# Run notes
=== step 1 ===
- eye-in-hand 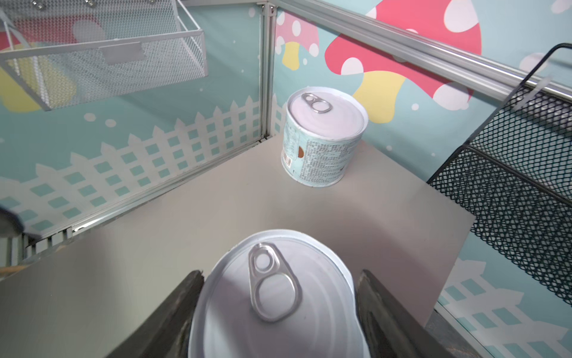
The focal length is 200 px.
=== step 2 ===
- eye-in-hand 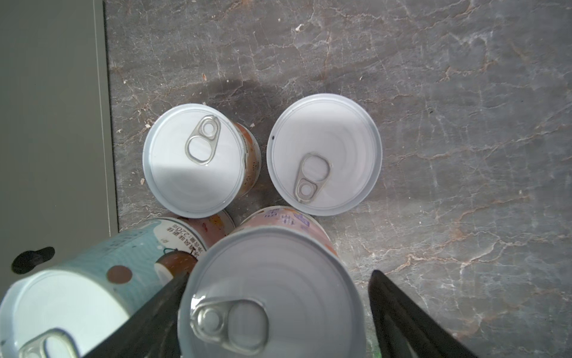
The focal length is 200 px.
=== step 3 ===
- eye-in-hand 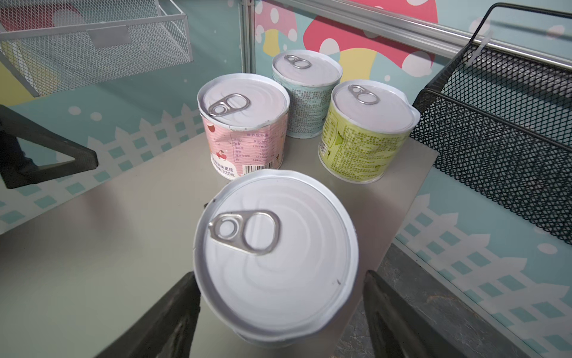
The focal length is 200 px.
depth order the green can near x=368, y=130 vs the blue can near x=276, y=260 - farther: The green can.
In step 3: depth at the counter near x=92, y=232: 0.148 m.
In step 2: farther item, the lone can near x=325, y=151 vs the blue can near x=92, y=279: The lone can.
